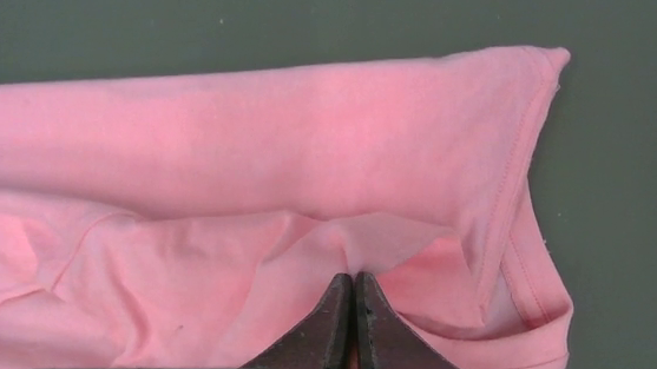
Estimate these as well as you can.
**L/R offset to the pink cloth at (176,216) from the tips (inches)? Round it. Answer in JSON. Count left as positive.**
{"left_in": 3}

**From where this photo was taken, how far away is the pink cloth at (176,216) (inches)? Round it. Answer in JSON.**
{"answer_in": 9}

